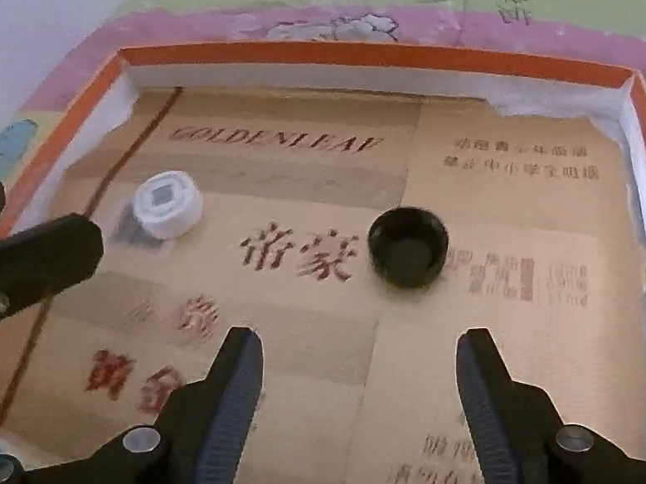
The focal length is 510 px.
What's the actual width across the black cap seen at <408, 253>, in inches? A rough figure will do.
~1 inch
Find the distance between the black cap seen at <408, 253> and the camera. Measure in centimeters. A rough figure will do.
~19 centimeters
